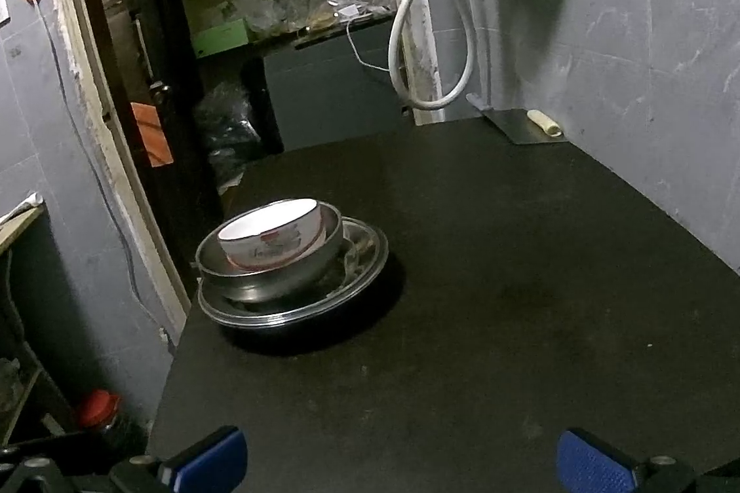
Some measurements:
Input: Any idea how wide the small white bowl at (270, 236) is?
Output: approx. 8.1 cm
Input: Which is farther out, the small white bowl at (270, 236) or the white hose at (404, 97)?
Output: the white hose
